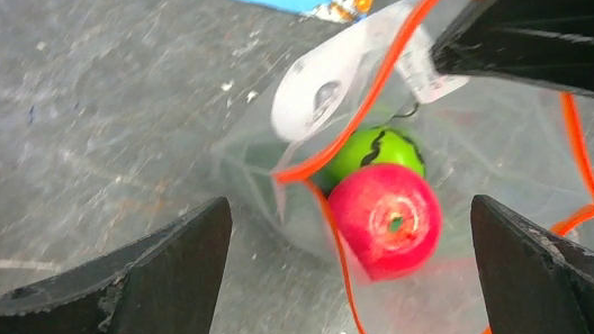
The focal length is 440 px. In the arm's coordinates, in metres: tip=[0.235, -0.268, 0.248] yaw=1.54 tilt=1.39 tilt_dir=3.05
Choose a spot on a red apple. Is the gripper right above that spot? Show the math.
Red apple: at (385, 206)
Going straight down, the gripper lands at: (258, 311)
Gap right in the image ~ 0.056 m
Gap up in the image ~ 0.045 m
Image right, in the arm's axes = (cos(yaw), sin(yaw)) = (cos(1.54), sin(1.54)) = (0.031, 1.000)
Image up, in the arm's axes = (-sin(yaw), cos(yaw)) = (-1.000, 0.031)
Move = gap right * image right + gap up * image up = 0.056 * (0.031, 1.000) + 0.045 * (-1.000, 0.031) = (-0.043, 0.057) m
Target = tip + move = (0.235, -0.268) + (-0.043, 0.057) = (0.192, -0.211) m
Distance to move = sqrt((-0.043)**2 + 0.057**2) = 0.071 m
Lined up (within 0.02 m)? 0.071 >= 0.02, so no
